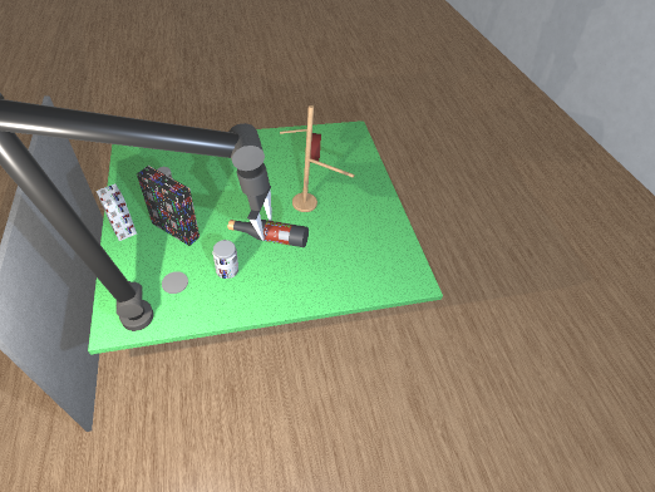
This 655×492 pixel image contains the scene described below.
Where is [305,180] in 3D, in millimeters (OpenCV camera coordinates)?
(-86, -252, 1705)

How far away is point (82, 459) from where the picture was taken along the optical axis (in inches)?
69.53

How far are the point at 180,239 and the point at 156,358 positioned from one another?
70.5 centimetres

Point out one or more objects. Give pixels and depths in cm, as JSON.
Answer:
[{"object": "jar", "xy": [226, 259], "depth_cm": 148.0}, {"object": "box", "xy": [117, 211], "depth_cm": 152.4}, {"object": "bottle", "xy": [275, 231], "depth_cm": 125.5}]

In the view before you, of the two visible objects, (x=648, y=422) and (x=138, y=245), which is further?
(x=648, y=422)

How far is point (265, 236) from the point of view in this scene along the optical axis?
1.266 meters

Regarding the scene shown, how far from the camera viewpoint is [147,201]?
5.182 ft

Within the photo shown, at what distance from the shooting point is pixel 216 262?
1501mm

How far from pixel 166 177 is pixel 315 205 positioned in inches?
23.05

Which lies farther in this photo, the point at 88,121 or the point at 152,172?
the point at 152,172

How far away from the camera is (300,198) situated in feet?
5.948

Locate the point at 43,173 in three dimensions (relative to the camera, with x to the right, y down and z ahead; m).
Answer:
(-0.603, -0.153, 0.931)

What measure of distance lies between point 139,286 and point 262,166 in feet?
1.934

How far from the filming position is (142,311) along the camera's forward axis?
1357 mm

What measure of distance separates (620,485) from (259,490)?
1442mm

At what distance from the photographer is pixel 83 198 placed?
6.653 ft

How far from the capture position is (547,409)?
6.778ft
